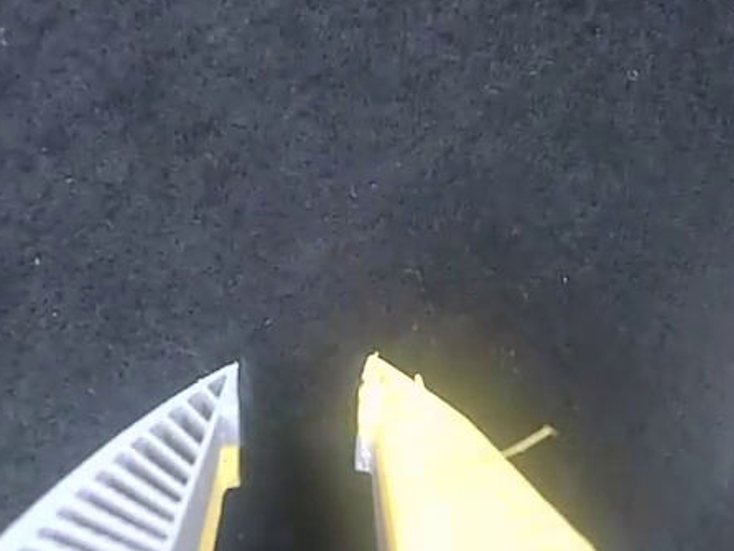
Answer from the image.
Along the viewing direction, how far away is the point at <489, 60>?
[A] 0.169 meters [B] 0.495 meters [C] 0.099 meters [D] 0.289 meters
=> A
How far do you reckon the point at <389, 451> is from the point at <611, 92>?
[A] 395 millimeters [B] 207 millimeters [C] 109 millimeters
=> C
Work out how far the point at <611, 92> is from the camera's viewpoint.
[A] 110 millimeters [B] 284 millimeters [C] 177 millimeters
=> C
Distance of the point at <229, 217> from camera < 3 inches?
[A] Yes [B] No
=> B
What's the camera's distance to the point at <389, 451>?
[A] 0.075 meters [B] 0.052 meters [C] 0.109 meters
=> C
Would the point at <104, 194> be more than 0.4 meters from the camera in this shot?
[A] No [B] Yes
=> A
